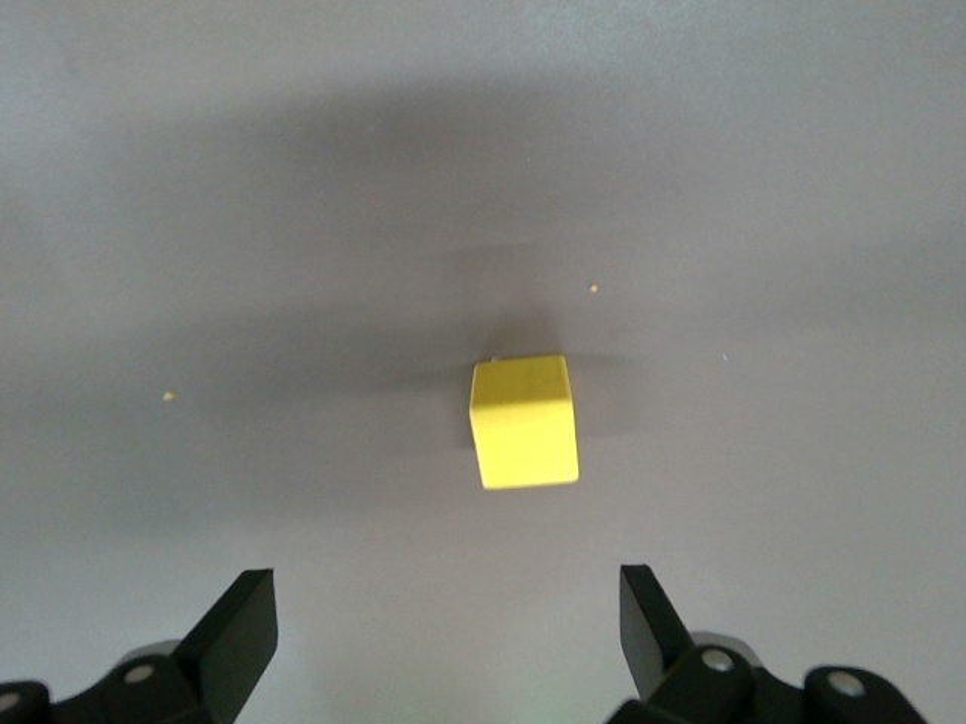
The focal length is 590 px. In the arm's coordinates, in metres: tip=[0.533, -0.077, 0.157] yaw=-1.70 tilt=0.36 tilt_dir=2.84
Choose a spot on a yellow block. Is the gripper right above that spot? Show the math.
Yellow block: pixel (521, 403)
Going straight down, the gripper lands at: (481, 337)
Offset right in the image ~ 0.021 m
Offset up in the image ~ -0.014 m
Image right, in the arm's axes = (cos(yaw), sin(yaw)) = (cos(-1.70), sin(-1.70)) = (-0.129, -0.992)
Image up, in the arm's axes = (-sin(yaw), cos(yaw)) = (0.992, -0.129)
Move = offset right * image right + offset up * image up = 0.021 * (-0.129, -0.992) + (-0.014) * (0.992, -0.129) = (-0.017, -0.019) m
Target = tip + move = (0.533, -0.077) + (-0.017, -0.019) = (0.516, -0.096) m
Length of the move = sqrt((-0.017)**2 + (-0.019)**2) = 0.025 m
Lined up (within 0.02 m)? 0.025 >= 0.02, so no
